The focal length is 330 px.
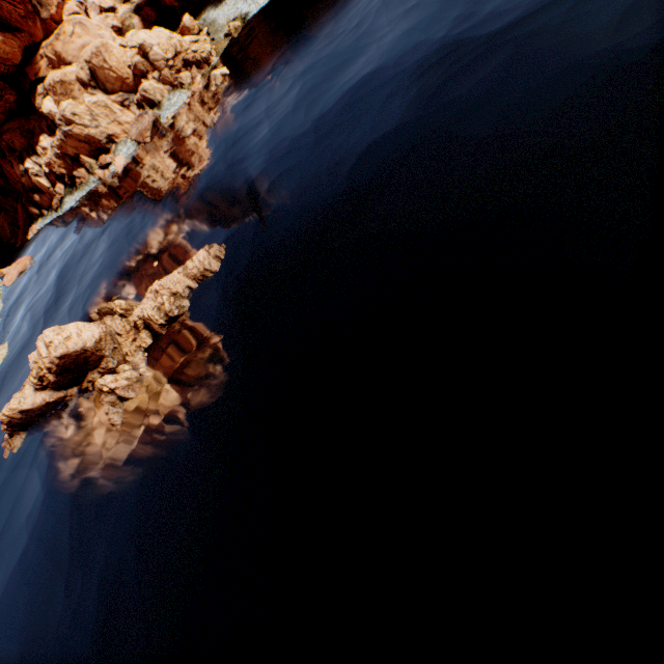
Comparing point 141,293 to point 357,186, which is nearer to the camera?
point 357,186

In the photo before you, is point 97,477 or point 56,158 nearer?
point 97,477

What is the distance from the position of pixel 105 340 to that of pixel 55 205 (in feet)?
142

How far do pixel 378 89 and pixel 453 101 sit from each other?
5.08 meters

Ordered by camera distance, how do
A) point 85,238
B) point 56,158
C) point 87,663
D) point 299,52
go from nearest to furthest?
point 87,663 < point 299,52 < point 85,238 < point 56,158

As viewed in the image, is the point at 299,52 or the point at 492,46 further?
the point at 299,52

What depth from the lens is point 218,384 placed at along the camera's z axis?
12234mm

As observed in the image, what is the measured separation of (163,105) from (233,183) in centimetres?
3015

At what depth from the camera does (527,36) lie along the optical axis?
12.2m

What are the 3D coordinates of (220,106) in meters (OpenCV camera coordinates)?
(-9.75, -19.73, 29.03)

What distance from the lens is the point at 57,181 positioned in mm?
45688

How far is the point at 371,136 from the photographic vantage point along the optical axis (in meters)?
14.5

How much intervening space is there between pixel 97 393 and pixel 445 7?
25895mm

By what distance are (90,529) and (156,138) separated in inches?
1540

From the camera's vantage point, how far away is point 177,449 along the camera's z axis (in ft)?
38.7

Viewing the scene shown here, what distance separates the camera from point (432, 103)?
13.3 meters

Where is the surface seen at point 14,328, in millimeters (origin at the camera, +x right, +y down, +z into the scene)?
(-29917, -342, 31234)

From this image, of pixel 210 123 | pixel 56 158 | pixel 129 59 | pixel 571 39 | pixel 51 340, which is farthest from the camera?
pixel 56 158

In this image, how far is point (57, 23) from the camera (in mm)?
42719

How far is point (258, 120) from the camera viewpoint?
22.7 m

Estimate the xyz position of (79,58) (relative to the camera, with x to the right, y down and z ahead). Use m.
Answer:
(-29.63, -32.06, 38.94)

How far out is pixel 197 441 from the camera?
1145 centimetres

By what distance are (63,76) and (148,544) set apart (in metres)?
52.5
